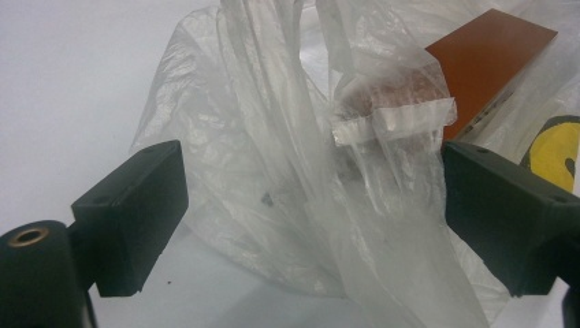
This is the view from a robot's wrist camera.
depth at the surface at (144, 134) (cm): 17.7
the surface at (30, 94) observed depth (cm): 20.0
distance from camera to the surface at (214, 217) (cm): 15.3
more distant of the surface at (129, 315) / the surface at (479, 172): surface at (129, 315)
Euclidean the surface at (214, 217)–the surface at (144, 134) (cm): 7.0
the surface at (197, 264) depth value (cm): 13.7
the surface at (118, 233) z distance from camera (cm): 6.5
